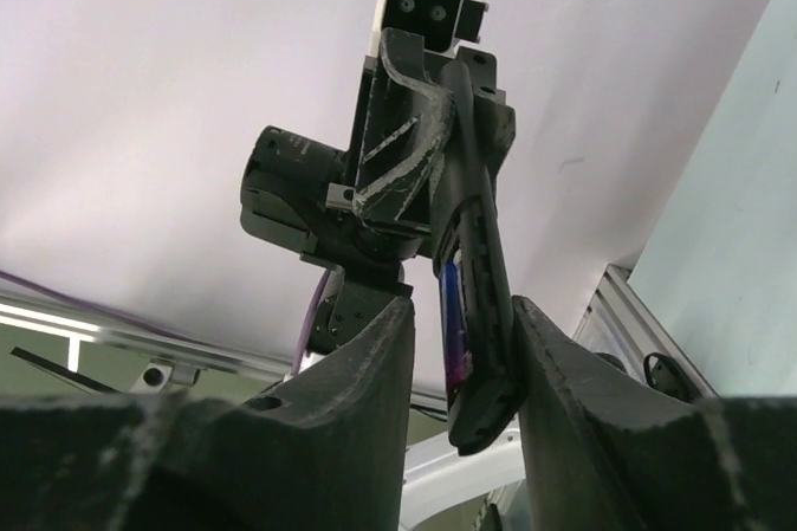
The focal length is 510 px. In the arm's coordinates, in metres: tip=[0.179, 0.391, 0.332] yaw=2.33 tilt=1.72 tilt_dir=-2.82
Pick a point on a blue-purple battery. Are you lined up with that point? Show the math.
Blue-purple battery: at (452, 319)
Spot straight below the gripper: (462, 307)
Gap right in the image ~ 0.001 m
Gap up in the image ~ -0.011 m
Image right, in the arm's axes = (cos(yaw), sin(yaw)) = (cos(2.33), sin(2.33)) = (-0.688, 0.725)
Image up, in the arm's axes = (-sin(yaw), cos(yaw)) = (-0.725, -0.688)
Move = gap right * image right + gap up * image up = 0.001 * (-0.688, 0.725) + (-0.011) * (-0.725, -0.688) = (0.007, 0.008) m
New position = tip + move = (0.179, 0.391) + (0.007, 0.008) = (0.186, 0.399) m
Length of the move = sqrt(0.007**2 + 0.008**2) = 0.011 m
Lined up (within 0.02 m)? 0.011 < 0.02, so yes
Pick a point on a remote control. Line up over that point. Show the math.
Remote control: at (488, 306)
Spot straight below the gripper: (462, 307)
Gap right in the image ~ 0.014 m
Gap up in the image ~ -0.022 m
Image right, in the arm's axes = (cos(yaw), sin(yaw)) = (cos(2.33), sin(2.33)) = (-0.688, 0.725)
Image up, in the arm's axes = (-sin(yaw), cos(yaw)) = (-0.725, -0.688)
Move = gap right * image right + gap up * image up = 0.014 * (-0.688, 0.725) + (-0.022) * (-0.725, -0.688) = (0.006, 0.025) m
New position = tip + move = (0.179, 0.391) + (0.006, 0.025) = (0.185, 0.416) m
Length of the move = sqrt(0.006**2 + 0.025**2) = 0.026 m
Lined up before the move (within 0.02 m)? 0.026 >= 0.02, so no
